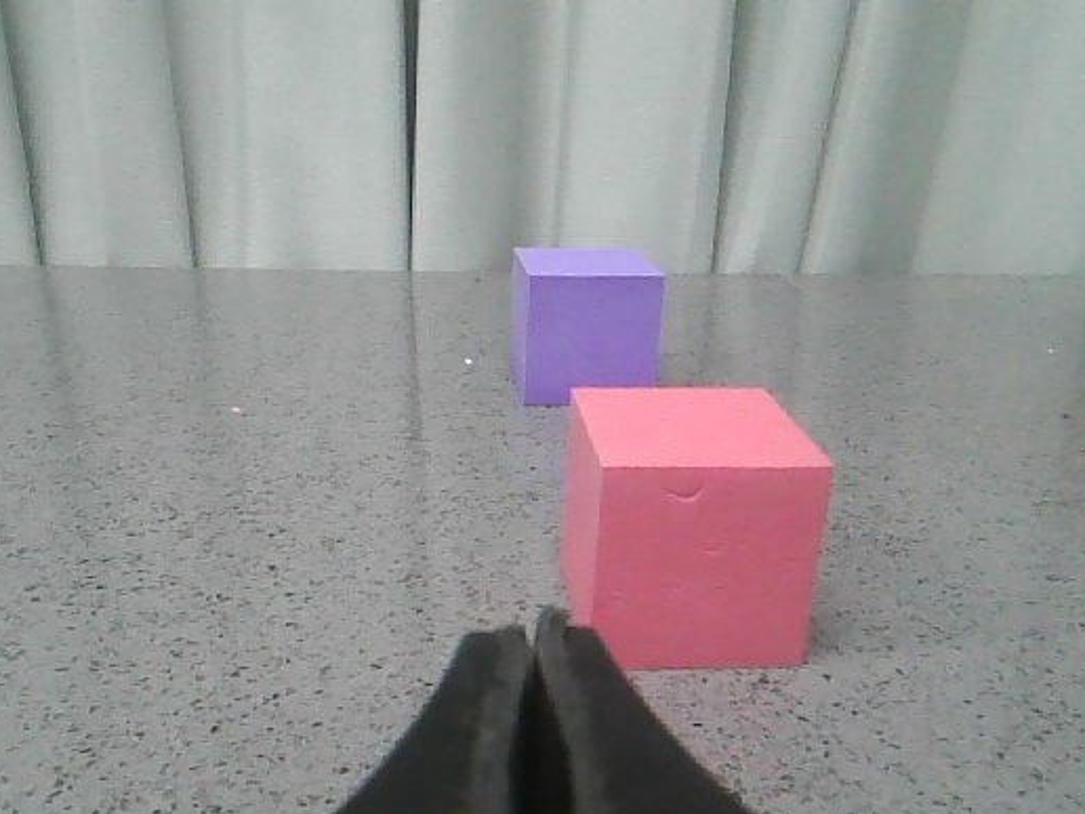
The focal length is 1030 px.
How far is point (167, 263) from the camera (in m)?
0.693
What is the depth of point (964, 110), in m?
0.713
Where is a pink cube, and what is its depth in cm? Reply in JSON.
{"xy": [697, 510], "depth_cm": 25.8}
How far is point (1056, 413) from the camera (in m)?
0.478
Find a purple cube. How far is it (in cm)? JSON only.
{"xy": [589, 306], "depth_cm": 44.7}
